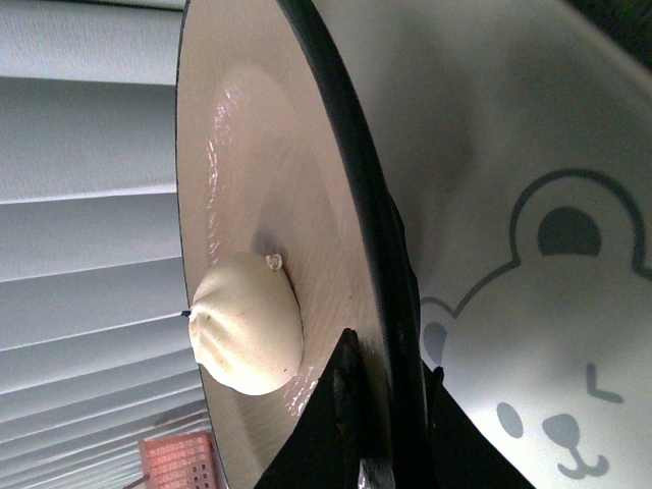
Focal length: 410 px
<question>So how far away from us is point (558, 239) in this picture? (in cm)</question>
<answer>~9.6 cm.</answer>
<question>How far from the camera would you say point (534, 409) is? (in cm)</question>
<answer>~10.8 cm.</answer>
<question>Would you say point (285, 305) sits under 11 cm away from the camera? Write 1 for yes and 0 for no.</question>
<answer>0</answer>
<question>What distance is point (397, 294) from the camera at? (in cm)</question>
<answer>~6.3 cm.</answer>
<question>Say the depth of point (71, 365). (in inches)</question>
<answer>~22.9 in.</answer>
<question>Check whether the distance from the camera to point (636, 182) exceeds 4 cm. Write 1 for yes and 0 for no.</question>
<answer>1</answer>
